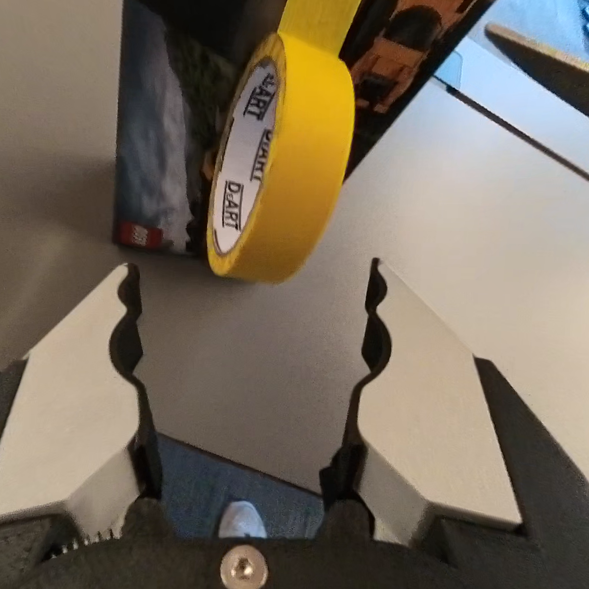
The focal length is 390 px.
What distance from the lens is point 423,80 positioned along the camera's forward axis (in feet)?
0.631

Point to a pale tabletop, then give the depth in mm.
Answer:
[446,259], 473 mm

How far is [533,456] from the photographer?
7.2 centimetres

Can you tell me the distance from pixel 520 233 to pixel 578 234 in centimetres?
12.6

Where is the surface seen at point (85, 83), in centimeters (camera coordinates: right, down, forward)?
(-19.6, -19.5, 34.8)

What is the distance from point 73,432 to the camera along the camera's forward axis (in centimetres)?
6.8

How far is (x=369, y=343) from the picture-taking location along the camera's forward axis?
107 mm

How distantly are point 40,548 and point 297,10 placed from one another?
0.164 metres

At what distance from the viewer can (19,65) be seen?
325 millimetres

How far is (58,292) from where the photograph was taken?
10.80 inches

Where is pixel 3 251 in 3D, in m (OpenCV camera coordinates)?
(-0.215, -0.031, 0.267)

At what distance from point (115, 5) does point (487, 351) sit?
0.539m

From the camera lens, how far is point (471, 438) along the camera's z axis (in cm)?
7.4

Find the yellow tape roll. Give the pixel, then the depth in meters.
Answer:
[281,158], 0.114 meters

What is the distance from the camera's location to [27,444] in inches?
2.58
